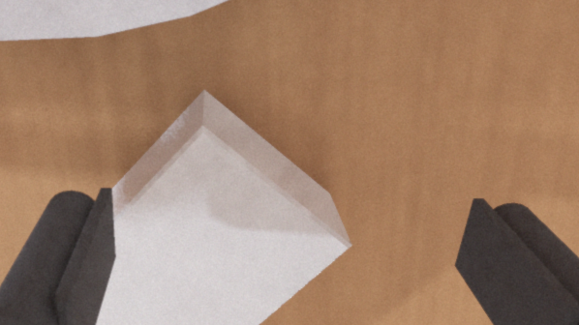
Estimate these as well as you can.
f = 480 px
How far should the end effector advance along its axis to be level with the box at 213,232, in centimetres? Counting only the direction the gripper points, the box at 213,232 is ahead of the jaw tips by 1.1 cm.
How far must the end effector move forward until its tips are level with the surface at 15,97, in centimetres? Depth-wise, along the approach, the surface at 15,97 lies in front of the fingers by 3.3 cm.
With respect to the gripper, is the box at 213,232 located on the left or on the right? The lateral correction needed for the box at 213,232 is to the left.
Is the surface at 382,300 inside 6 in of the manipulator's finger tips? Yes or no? Yes.
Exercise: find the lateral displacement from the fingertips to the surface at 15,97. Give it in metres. The left-right offset of the surface at 15,97 with respect to the end effector is 0.058 m to the left.
